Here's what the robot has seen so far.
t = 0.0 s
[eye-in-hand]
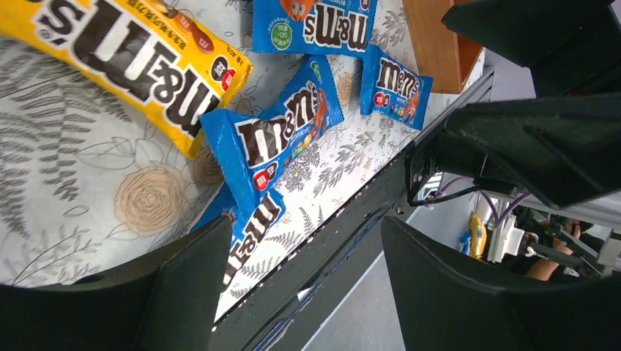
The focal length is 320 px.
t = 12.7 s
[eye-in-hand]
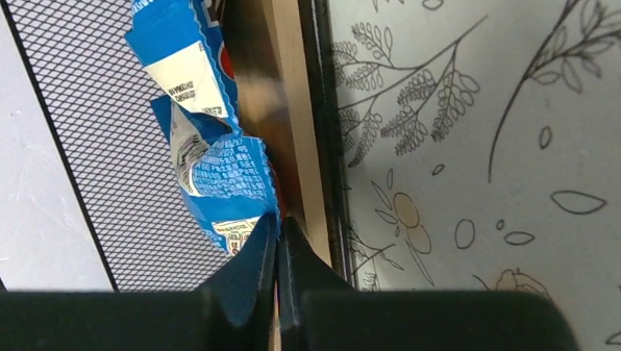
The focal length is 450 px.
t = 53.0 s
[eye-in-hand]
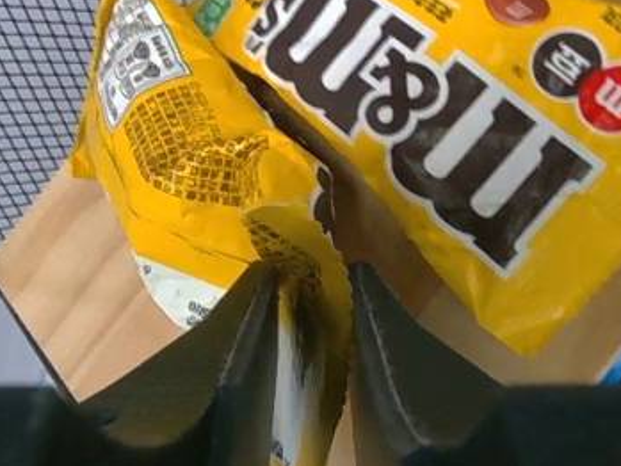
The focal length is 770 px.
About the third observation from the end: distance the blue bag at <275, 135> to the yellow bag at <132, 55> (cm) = 8
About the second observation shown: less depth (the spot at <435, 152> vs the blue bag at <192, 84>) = spot at <435, 152>
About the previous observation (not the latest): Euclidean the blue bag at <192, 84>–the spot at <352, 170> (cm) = 5
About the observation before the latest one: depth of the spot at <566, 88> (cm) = 7
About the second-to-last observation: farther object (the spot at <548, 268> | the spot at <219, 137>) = spot at <219, 137>
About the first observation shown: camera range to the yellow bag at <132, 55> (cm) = 12
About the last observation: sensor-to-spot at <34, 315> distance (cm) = 22
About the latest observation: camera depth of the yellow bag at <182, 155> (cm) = 15
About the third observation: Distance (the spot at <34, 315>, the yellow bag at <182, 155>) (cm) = 9
